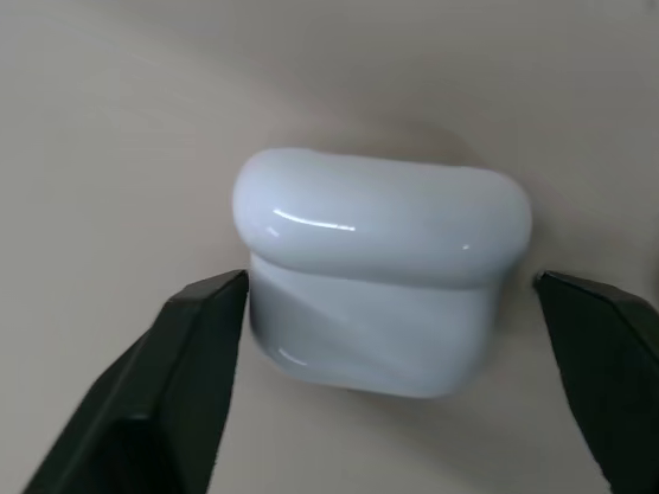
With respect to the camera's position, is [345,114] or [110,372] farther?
[345,114]

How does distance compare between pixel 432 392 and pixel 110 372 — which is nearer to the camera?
pixel 110 372

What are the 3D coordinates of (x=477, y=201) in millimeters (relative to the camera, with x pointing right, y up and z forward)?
(25, 8, 78)

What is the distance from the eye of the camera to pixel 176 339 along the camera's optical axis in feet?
0.227

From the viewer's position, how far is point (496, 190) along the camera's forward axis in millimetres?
79

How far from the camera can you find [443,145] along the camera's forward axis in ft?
0.325

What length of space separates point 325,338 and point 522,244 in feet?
0.130

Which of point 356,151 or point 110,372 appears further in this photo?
point 356,151

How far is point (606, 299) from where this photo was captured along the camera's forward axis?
0.247 ft

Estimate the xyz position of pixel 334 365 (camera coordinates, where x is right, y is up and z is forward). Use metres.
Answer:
(0.001, -0.023, 0.090)

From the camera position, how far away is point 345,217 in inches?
3.14

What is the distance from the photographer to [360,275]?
0.085 metres

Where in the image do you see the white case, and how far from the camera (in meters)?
(382, 288), 0.086 meters

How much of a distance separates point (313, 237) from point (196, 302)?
23 millimetres

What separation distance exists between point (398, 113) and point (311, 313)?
0.046m

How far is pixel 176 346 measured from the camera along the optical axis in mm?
67

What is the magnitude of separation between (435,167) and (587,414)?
51mm

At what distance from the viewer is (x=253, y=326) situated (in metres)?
0.097
